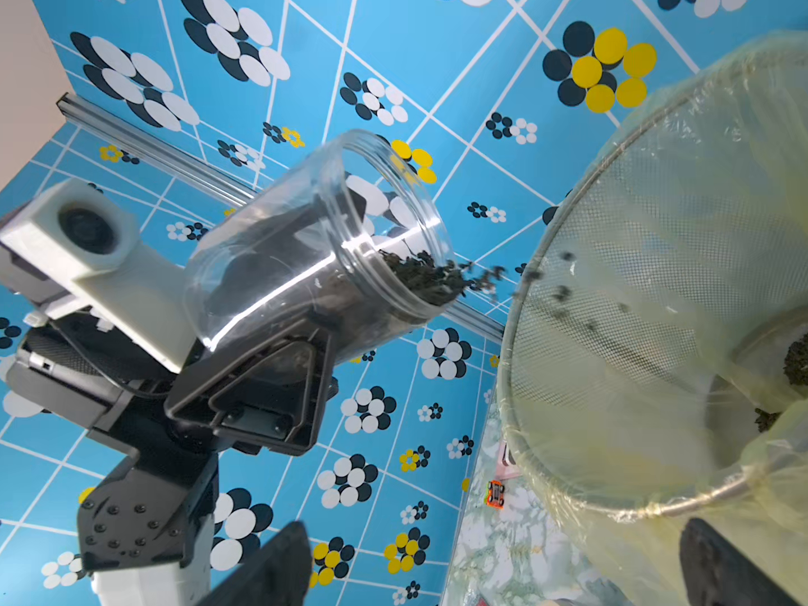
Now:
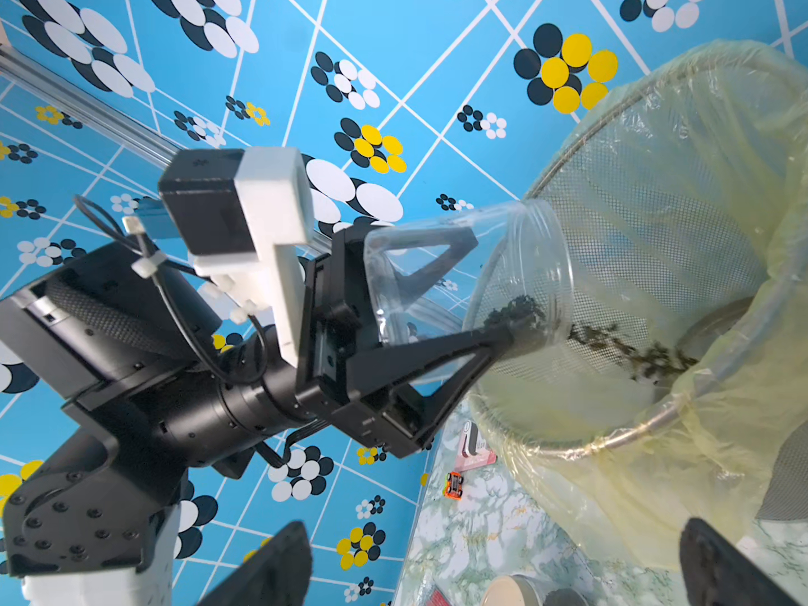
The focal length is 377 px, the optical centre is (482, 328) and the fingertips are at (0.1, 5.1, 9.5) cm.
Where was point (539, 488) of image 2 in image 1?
[587, 542]
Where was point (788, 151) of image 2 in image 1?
out of view
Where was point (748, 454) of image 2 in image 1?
out of view
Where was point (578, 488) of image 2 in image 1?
[630, 547]
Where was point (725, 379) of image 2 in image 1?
[807, 453]
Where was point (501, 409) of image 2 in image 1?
[542, 447]
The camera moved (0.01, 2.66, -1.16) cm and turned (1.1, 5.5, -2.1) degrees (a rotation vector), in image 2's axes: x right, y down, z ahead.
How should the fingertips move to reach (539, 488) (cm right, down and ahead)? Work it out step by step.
Same point in image 1: (587, 542)
Lens distortion: small
Without the rotation = (587, 542) rotated by (-1.1, -5.5, 2.1) degrees = (542, 550)
Parallax in y = 550 − 488 = 62 px
Pixels from centre = 550 − 328 = 222 px
Depth = (focal length × move down − pixels from centre × move ahead) ÷ parallax = (377 × 2.66 − 222 × (-1.16)) ÷ 62 = (1002.82 − (-257.52)) ÷ 62 = 1260.34 ÷ 62 = 20.3 cm
Right of the camera ≈ 3.1 cm
Down from the camera ≈ 8.1 cm
From the fingertips = (right, down, depth) − fingertips = (3.1, 8.1, 20.3) − (0.1, 5.1, 9.5) = (3.0, 3.0, 10.8) cm
Would the fingertips close on that exact spot? no
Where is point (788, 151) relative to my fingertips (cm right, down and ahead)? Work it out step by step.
Same point in image 1: out of view, so can't triangulate
Estimated depth ≈ 18.1 cm
Right of the camera ≈ 14.6 cm
Down from the camera ≈ -7.9 cm
From the fingertips = (right, down, depth) − fingertips = (14.6, -7.9, 18.1) − (0.1, 5.1, 9.5) = (14.5, -13.0, 8.6) cm
Would the fingertips close on that exact spot? no
